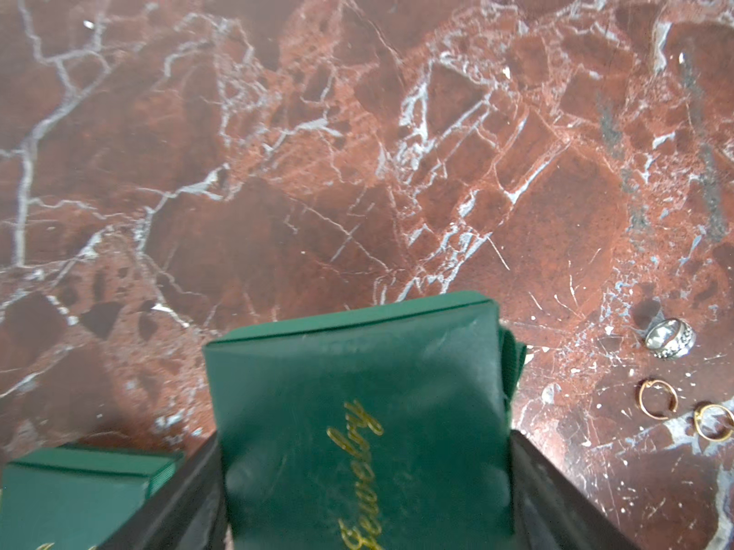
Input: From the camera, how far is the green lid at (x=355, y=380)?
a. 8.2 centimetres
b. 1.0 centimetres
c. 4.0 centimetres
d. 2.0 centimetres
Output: a.
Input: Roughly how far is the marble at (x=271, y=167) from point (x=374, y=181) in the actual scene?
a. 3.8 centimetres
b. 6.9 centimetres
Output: b.
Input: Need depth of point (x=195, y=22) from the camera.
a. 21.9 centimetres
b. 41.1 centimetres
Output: a.
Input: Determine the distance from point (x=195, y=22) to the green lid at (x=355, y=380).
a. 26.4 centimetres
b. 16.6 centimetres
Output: a.
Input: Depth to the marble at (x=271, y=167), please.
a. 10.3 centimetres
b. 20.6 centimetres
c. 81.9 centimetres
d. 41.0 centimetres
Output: b.
